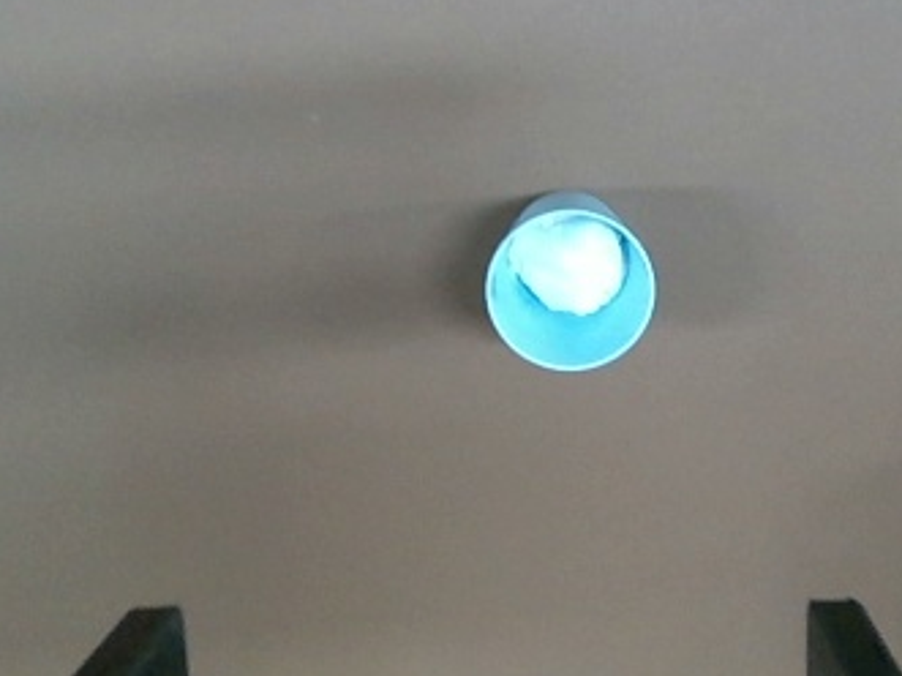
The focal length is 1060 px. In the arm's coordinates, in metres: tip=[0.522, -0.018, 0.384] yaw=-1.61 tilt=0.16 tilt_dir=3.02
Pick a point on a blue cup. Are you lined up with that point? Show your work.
Blue cup: pixel (549, 336)
Going straight down, the gripper lands at: (551, 141)
Offset right in the image ≈ -0.001 m
Offset up in the image ≈ -0.092 m
Image right, in the arm's axes = (cos(yaw), sin(yaw)) = (cos(-1.61), sin(-1.61)) = (-0.039, -0.999)
Image up, in the arm's axes = (-sin(yaw), cos(yaw)) = (0.999, -0.039)
Move = offset right × image right + offset up × image up = -0.001 × (-0.039, -0.999) + (-0.092) × (0.999, -0.039) = (-0.092, 0.005) m
Target = tip + move = (0.522, -0.018) + (-0.092, 0.005) = (0.430, -0.013) m
Distance to move = √((-0.092)² + 0.005²) = 0.092 m
Lined up (within 0.02 m)? 0.092 ≥ 0.02, so no
